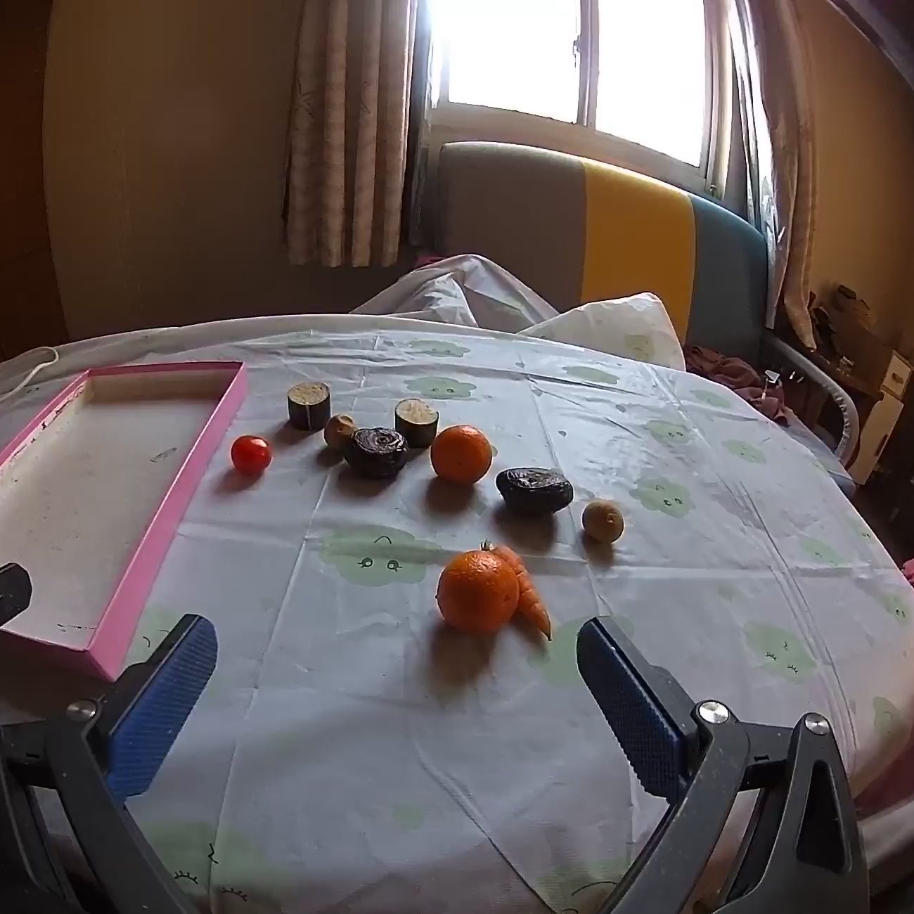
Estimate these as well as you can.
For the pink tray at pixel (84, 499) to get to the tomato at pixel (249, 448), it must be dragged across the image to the right.
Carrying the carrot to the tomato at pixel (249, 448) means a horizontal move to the left in the frame.
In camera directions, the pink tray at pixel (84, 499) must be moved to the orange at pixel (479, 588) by 26.2cm to the right, 3.7cm down and 6.8cm back.
